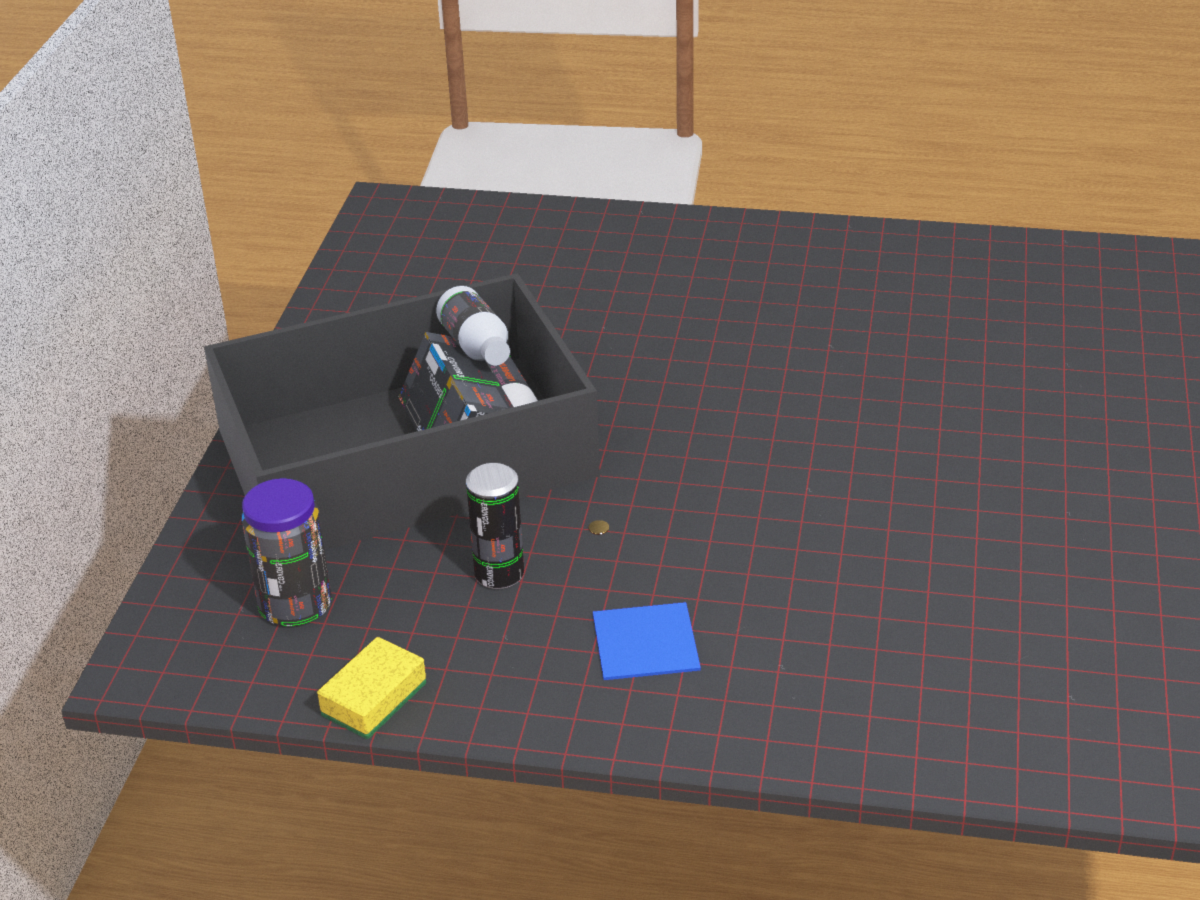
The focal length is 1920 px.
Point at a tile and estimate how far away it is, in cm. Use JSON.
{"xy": [645, 641], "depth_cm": 195.3}
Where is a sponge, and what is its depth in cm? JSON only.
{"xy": [372, 687], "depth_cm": 186.9}
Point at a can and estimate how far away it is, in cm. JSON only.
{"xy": [495, 525], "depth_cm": 197.0}
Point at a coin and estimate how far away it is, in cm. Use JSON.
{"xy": [598, 527], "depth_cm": 210.0}
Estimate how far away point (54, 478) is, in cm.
239.2
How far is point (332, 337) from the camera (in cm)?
223.8
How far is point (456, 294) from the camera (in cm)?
223.2
